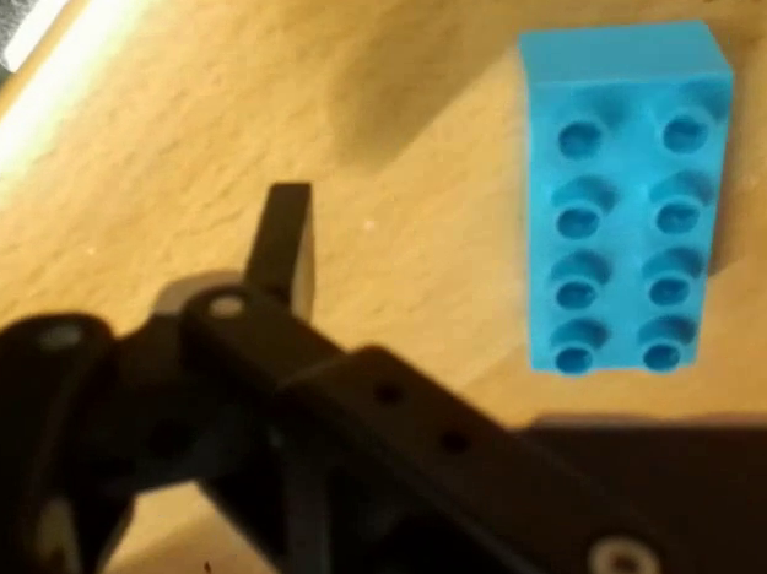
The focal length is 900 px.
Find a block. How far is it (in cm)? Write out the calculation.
Location: (628, 221)
Edges: (527, 202), (719, 196)
Size in pixels = √((719 − 527)² + (202 − 196)²) = 192 px
Real size ≈ 3.2 cm
Depth = focal length × real size ÷ size in pixels = 900 × 3.2 ÷ 192 = 15.0 cm
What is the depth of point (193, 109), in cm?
16.6
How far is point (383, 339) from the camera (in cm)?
20.0
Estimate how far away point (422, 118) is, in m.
0.166
